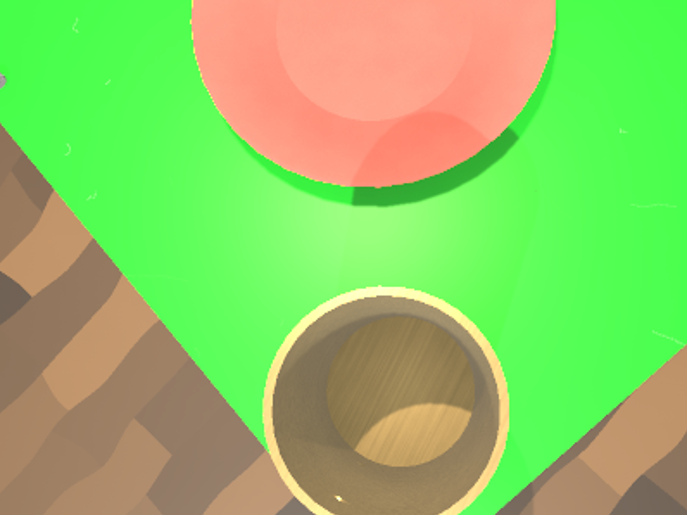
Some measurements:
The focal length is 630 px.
How far away from the viewer does the mug at <384, 417> sit? -> 0.303 meters.
Find the depth of the plate at <373, 23>. -> 0.335 meters.
How far from the camera would you say point <178, 477> is? -> 0.317 meters.
What's the spatial distance between the plate at <373, 23> and the mug at <384, 417>? -> 0.203 meters.
Camera distance of point <135, 467>? -> 0.321 meters.
Depth reading at point <258, 14>? -> 0.340 meters.
Please report the distance between the lens and point <627, 90>. -> 0.316 meters.
Say the depth of point <663, 292>. -> 0.298 meters.
